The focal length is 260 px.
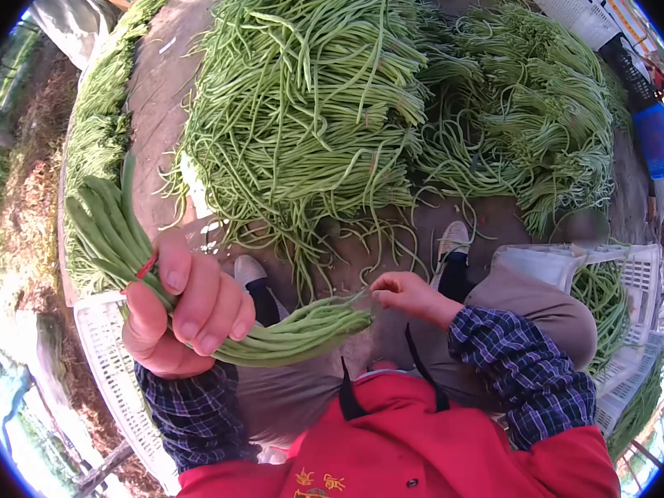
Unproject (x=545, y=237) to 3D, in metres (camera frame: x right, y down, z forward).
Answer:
(0.725, -0.041, 0.648)

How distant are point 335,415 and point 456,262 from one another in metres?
0.456

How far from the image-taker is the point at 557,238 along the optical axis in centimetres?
63.0

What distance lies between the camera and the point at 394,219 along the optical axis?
25.37 inches

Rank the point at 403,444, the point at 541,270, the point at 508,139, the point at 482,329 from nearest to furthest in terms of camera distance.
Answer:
the point at 403,444
the point at 482,329
the point at 541,270
the point at 508,139

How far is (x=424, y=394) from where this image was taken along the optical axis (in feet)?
1.038

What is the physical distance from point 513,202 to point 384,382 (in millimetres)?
638

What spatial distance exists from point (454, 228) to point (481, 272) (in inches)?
7.52

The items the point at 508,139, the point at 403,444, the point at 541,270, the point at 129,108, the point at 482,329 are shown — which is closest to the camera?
the point at 403,444

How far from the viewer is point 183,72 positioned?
717mm

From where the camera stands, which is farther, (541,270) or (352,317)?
(541,270)

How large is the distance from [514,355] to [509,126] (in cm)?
63.0

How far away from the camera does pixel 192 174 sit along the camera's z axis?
0.666 metres

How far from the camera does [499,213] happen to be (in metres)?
0.636

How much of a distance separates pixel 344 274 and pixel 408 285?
0.998ft

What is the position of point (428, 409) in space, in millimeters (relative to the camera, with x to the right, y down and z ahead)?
(138, 230, 295)

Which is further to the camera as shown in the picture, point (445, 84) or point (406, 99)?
point (445, 84)

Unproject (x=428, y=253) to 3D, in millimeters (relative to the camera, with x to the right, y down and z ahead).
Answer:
(255, 11, 644)

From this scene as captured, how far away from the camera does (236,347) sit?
0.486 feet

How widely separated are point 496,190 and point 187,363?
2.537 ft

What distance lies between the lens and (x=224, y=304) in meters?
0.134

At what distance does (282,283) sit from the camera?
68.3 cm

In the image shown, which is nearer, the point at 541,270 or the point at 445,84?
the point at 541,270
